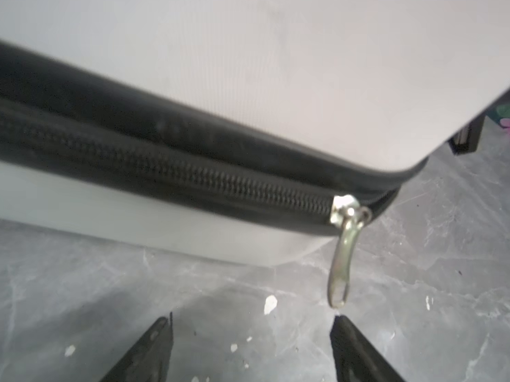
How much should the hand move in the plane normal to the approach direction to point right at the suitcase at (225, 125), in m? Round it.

0.01 metres left, then 0.07 metres up

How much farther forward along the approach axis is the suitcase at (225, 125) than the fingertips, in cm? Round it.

approximately 1 centimetre

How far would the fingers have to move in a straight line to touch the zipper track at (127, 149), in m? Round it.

approximately 0.08 metres

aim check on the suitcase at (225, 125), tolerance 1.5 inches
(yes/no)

no

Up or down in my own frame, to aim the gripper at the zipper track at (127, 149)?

up

